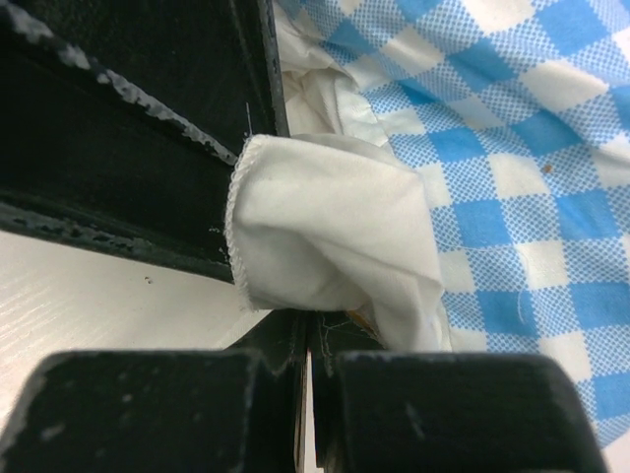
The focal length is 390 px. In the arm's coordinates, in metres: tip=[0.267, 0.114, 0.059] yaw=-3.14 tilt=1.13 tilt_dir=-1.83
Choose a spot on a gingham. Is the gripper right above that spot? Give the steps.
Gingham: pixel (510, 91)
Going straight down, the gripper lands at: (310, 281)
Gap right in the picture: about 0.008 m
Gap up in the picture: about 0.040 m
Picture right, in the arm's axes = (cos(yaw), sin(yaw)) = (cos(-3.14), sin(-3.14)) = (-1.000, -0.002)
Picture up, in the arm's axes = (-sin(yaw), cos(yaw)) = (0.002, -1.000)
Move = gap right * picture right + gap up * picture up = 0.008 * (-1.000, -0.002) + 0.040 * (0.002, -1.000) = (-0.008, -0.040) m
Target = tip + move = (0.267, 0.114) + (-0.008, -0.040) = (0.259, 0.074) m
Distance to move = sqrt((-0.008)^2 + (-0.040)^2) = 0.041 m
Lined up (within 0.02 m)? 0.041 >= 0.02, so no
